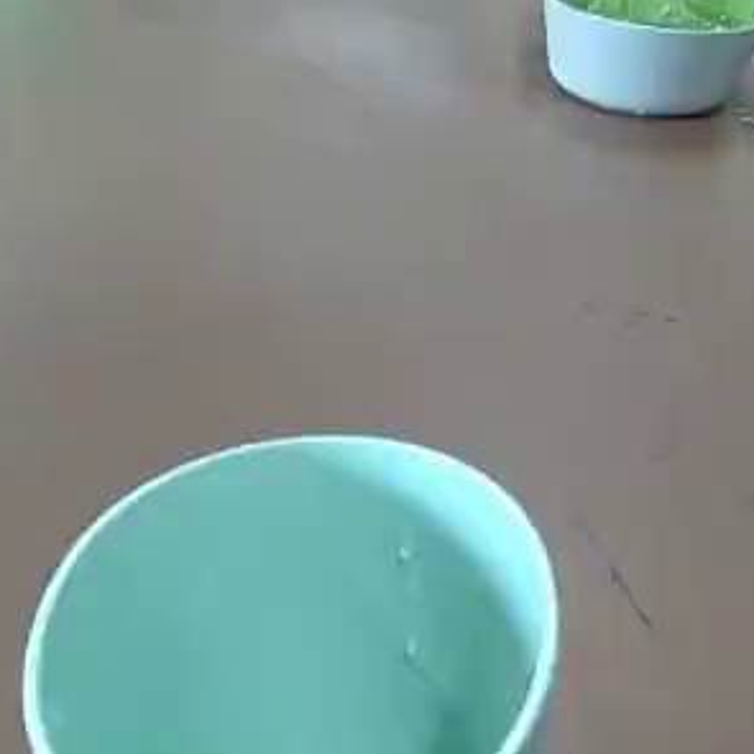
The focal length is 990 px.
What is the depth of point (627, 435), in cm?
29.7
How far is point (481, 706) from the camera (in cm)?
15.6
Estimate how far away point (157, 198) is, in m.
0.41
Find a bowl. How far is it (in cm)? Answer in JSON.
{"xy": [645, 62], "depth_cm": 47.9}
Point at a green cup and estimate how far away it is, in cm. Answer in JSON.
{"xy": [295, 701], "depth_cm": 16.7}
